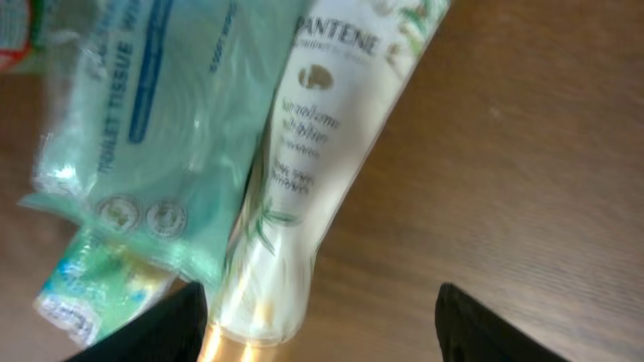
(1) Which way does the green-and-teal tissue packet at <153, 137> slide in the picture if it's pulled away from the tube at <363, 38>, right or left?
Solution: left
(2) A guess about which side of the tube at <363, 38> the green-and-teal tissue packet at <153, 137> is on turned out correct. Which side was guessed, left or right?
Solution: left
